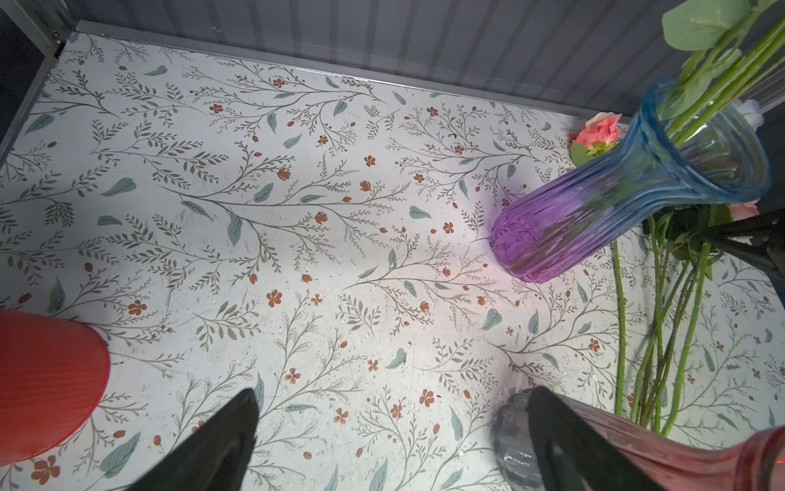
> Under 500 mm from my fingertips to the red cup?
yes
